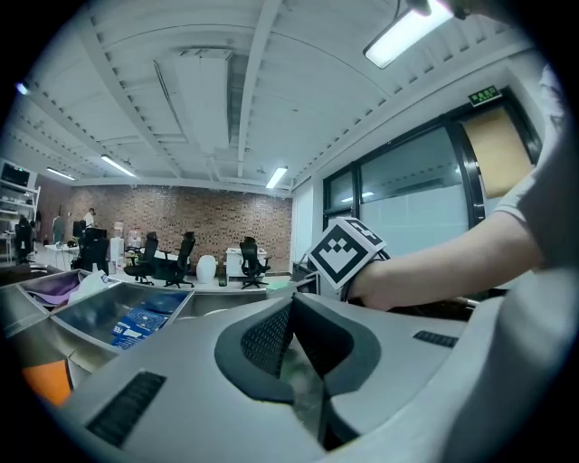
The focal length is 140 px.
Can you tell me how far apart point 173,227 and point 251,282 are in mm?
2654

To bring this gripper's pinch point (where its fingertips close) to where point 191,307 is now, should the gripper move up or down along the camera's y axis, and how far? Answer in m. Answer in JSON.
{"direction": "down", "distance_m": 0.122}

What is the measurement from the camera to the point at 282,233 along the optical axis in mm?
4317

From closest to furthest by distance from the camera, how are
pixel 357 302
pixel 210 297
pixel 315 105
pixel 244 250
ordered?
pixel 357 302, pixel 210 297, pixel 315 105, pixel 244 250

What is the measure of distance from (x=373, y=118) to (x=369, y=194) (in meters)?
1.22

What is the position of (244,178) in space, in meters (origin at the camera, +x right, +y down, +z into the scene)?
(-1.337, -1.478, 3.595)

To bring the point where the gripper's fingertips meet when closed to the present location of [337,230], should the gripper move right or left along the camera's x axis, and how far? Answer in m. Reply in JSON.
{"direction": "right", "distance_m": 0.052}

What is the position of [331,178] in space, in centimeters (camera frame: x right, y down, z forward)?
(95.2, -128.4, 315.4)

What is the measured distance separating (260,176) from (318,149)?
189.3 cm

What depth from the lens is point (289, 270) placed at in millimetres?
4264

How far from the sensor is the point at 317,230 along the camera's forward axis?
323.3 centimetres

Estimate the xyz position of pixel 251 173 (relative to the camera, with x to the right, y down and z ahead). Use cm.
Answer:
(-110.7, -159.1, 351.0)

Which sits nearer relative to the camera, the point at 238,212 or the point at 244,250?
the point at 244,250

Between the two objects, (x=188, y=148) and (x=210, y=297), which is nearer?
(x=210, y=297)

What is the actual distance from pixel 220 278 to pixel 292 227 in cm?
254.2

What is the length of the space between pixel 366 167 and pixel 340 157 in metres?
0.53

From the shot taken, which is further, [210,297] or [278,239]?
[278,239]

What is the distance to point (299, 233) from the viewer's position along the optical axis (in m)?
3.78

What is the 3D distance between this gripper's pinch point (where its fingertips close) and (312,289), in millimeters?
91

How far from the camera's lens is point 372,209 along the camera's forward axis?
6.884ft

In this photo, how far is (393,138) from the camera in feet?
5.21

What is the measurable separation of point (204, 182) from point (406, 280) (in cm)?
446.9

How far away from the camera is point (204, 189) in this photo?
345.4 cm

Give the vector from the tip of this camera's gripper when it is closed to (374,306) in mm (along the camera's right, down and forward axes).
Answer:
(101, 47, 44)

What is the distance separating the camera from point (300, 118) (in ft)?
5.76

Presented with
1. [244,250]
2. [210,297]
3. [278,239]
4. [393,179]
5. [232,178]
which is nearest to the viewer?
[210,297]

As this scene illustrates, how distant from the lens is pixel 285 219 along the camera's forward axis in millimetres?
4367
